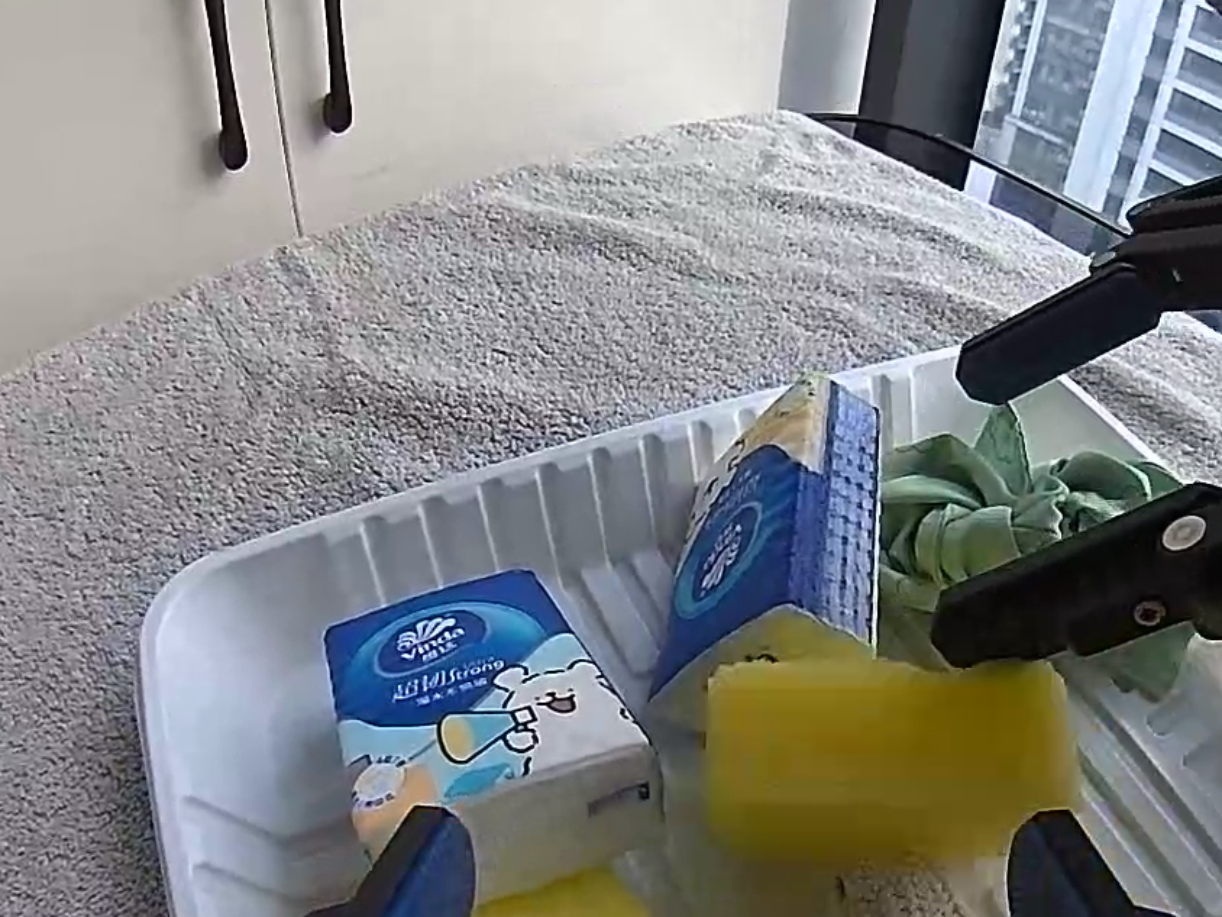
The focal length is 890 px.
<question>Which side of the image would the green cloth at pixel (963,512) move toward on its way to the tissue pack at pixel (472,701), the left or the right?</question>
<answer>left</answer>
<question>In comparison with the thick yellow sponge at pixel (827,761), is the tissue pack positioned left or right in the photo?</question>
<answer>left</answer>
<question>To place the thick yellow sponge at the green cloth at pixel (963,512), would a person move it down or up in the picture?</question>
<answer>up</answer>
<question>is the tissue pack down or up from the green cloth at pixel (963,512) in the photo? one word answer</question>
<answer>down</answer>
